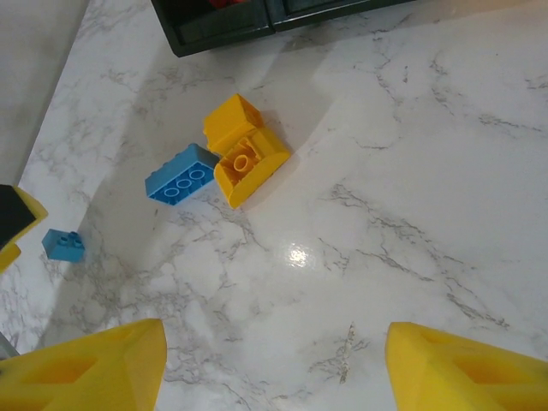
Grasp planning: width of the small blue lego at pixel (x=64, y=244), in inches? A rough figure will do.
2
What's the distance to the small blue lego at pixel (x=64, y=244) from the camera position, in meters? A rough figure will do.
0.37
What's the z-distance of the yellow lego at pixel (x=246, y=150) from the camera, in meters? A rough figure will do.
0.27
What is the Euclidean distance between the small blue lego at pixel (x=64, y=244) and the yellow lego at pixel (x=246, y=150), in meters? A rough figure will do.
0.25
